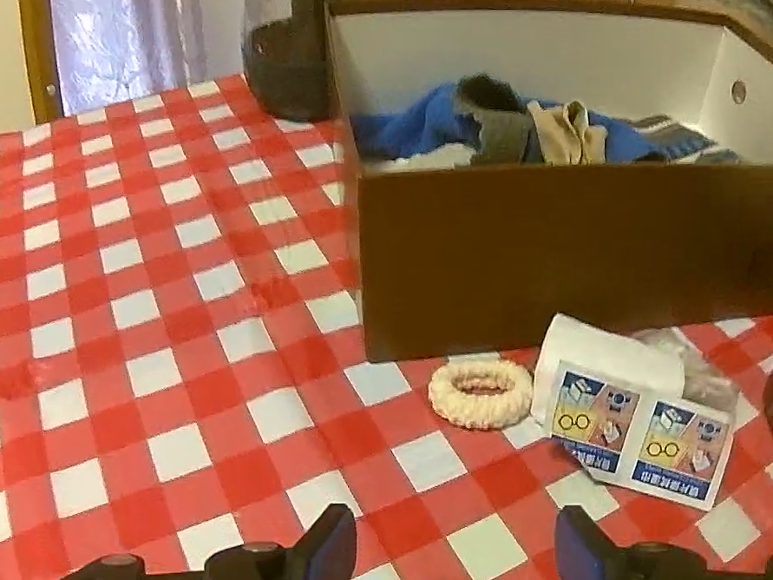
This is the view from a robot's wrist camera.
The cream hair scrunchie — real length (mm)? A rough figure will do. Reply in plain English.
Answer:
The maximum extent of the cream hair scrunchie is roughly 51 millimeters.
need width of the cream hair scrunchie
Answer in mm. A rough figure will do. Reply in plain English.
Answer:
Width-wise, the cream hair scrunchie comes in at 37 millimeters.
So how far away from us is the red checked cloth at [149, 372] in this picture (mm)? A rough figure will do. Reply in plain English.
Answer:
Looking through the camera, the red checked cloth at [149, 372] is about 323 millimeters away.
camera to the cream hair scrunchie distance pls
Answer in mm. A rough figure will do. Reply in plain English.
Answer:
The cream hair scrunchie has a depth from the camera of 329 millimeters.
